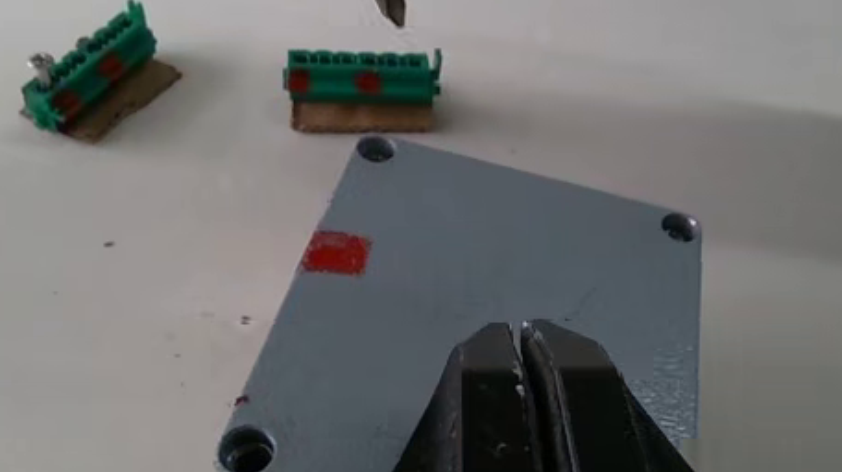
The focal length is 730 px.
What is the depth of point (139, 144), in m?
0.216
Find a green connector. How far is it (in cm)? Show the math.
Position in the image: (71, 83)
Opposite edges: (25, 108), (144, 21)
Size in pixels = sqrt((144 - 25)^2 + (108 - 21)^2) = 147 px
Actual size: about 4.5 cm
Depth = focal length * actual size / size in pixels = 730 * 4.5 / 147 = 22.3 cm
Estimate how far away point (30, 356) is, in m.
0.172
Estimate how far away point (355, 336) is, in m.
0.121
